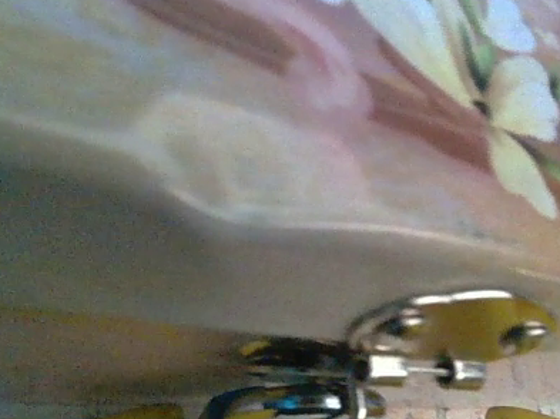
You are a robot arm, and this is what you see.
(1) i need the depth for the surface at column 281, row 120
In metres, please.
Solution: 0.037 m
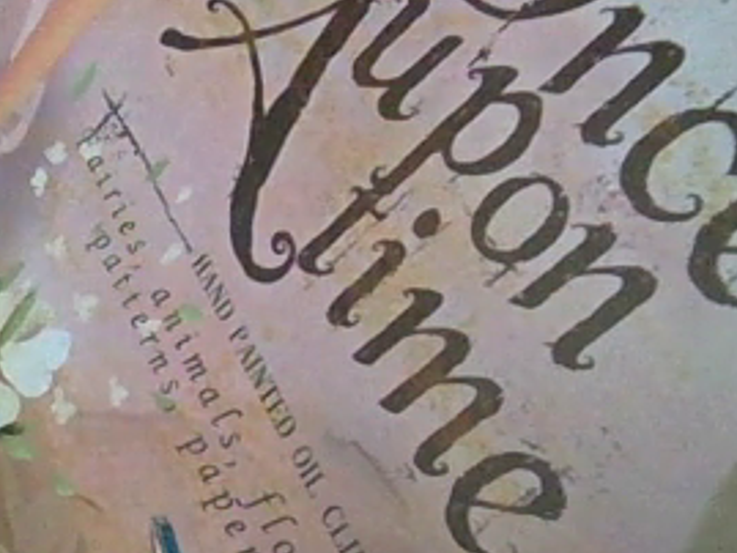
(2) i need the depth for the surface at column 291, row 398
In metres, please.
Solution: 0.105 m
